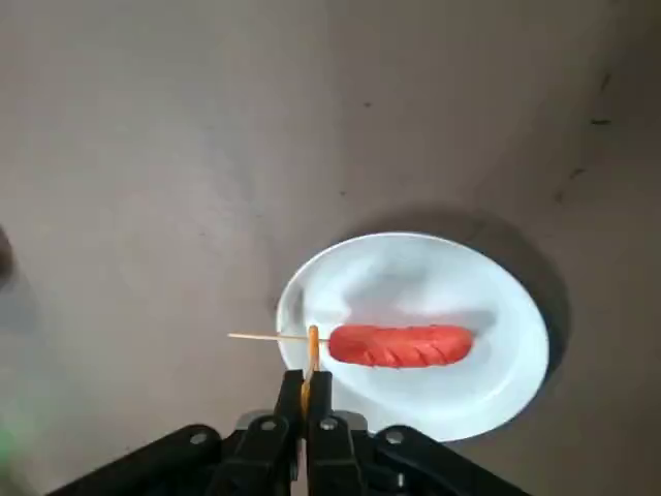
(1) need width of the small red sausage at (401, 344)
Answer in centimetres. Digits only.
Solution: 2.7
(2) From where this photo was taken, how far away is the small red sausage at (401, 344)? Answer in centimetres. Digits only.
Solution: 26.5
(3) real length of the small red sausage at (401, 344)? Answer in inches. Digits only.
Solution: 3.8
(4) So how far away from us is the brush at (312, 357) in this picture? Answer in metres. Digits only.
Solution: 0.178
